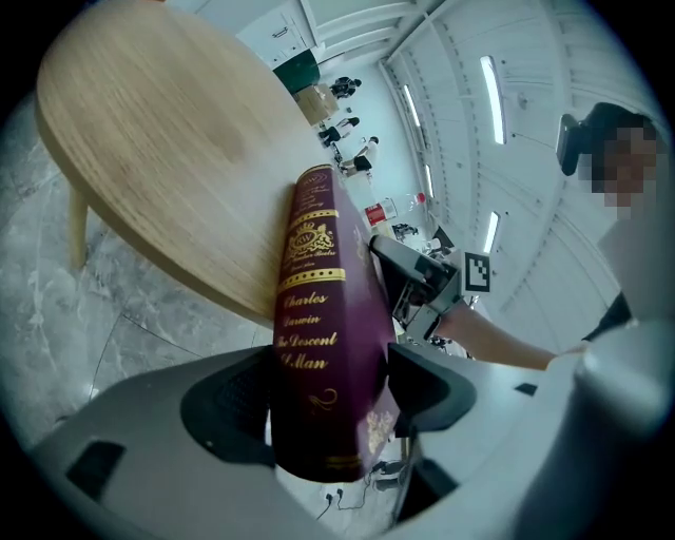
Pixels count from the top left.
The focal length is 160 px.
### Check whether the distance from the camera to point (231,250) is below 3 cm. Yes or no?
No

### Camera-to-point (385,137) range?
377 cm

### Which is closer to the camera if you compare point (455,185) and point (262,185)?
Point (262,185)

